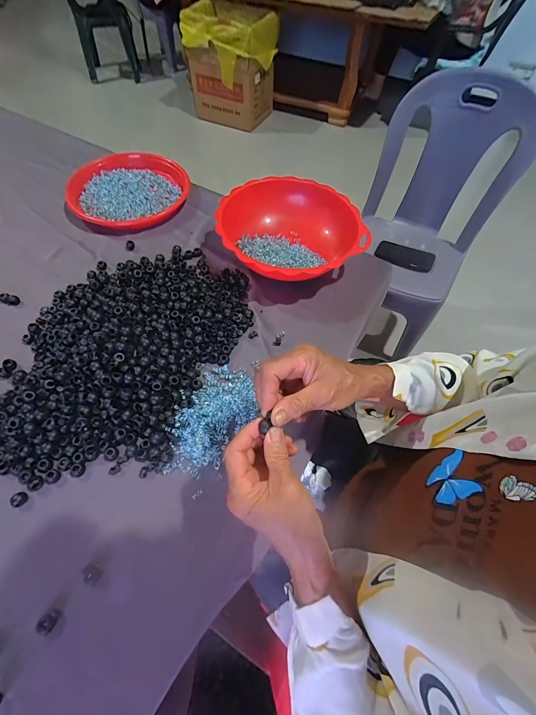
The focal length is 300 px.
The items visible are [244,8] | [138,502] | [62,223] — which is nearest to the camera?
[138,502]

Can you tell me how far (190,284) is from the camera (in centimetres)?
49.7

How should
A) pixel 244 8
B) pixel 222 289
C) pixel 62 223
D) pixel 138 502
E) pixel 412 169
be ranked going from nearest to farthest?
pixel 138 502
pixel 222 289
pixel 62 223
pixel 412 169
pixel 244 8

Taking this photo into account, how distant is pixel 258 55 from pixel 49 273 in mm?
1643

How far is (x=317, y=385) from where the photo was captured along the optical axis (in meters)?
0.278

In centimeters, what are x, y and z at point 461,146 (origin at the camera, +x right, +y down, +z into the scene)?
(59.1, -64.3, 91.5)

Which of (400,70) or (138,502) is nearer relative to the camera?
(138,502)

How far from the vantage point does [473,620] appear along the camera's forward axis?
177 mm

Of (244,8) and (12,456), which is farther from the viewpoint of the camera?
(244,8)

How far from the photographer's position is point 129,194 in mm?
623

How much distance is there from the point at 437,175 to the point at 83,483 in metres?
1.361

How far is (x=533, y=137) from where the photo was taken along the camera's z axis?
82.3 cm

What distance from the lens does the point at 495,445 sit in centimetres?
23.4

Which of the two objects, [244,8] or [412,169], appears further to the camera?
[244,8]

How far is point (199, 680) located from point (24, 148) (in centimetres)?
121.5

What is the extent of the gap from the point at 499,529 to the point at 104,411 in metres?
0.405

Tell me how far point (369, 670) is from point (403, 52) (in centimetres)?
253.2

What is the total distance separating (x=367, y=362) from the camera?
1023mm

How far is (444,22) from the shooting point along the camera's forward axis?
173.5 centimetres

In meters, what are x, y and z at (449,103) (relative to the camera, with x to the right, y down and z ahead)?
(0.462, -0.645, 0.763)

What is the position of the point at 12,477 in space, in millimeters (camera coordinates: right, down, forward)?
(-308, 145, 362)

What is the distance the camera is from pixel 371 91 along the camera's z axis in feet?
5.958

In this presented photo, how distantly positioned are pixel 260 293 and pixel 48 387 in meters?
0.337
